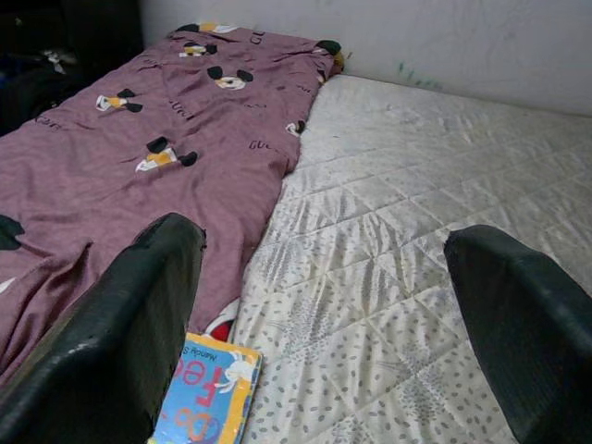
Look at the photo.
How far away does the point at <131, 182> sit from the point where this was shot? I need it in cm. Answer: Around 69.6 cm.
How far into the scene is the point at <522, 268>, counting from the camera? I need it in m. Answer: 0.072 m.
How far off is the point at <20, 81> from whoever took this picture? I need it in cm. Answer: 109.6 cm, roughly.
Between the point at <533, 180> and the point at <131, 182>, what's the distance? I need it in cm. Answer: It comes to 89.9 cm.
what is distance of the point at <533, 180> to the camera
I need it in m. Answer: Maybe 0.907 m.
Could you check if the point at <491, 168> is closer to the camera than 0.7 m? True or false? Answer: False
